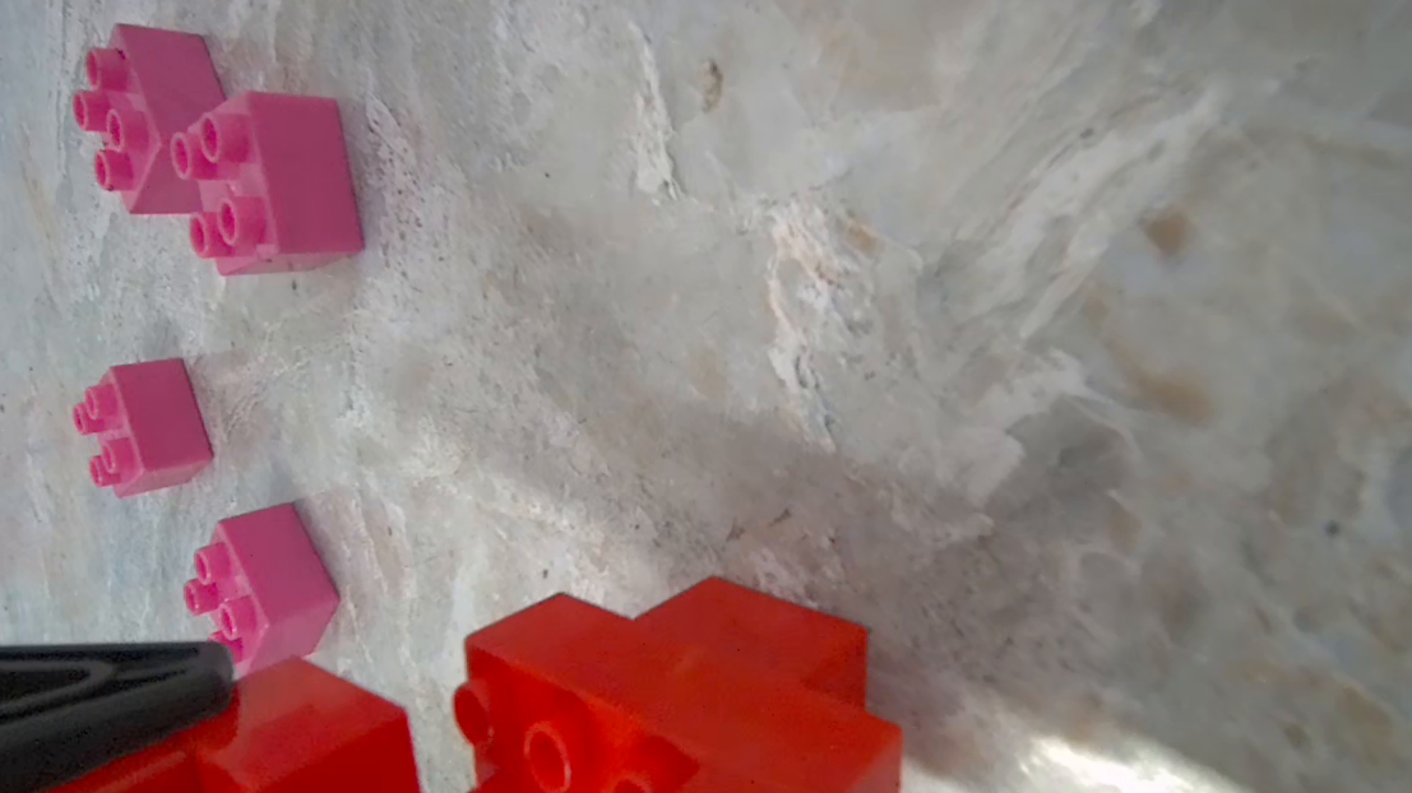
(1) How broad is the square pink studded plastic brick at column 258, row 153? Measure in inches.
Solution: 1.4
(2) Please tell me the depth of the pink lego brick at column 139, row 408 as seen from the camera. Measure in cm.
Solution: 25.6
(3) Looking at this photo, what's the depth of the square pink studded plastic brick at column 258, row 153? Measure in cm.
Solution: 17.7
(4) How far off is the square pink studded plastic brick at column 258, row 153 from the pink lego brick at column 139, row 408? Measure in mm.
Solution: 124
